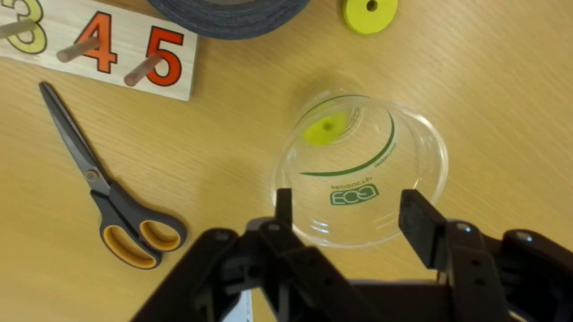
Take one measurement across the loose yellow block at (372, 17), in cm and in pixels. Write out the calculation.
Real size ≈ 3.4 cm
Edge pixels: (344, 17), (394, 17)
Size in the image = 394 - 344 = 50 px
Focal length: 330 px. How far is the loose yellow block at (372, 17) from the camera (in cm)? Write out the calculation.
Depth = focal length * real size / size in the image = 330 * 3.4 / 50 = 22.4 cm
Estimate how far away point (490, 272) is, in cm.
9.1
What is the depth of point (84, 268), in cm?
34.7
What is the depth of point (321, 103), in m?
0.258
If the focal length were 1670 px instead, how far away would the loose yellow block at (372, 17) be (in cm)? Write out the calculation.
Depth = focal length * real size / size in the image = 1670 * 3.4 / 50 = 113.6 cm
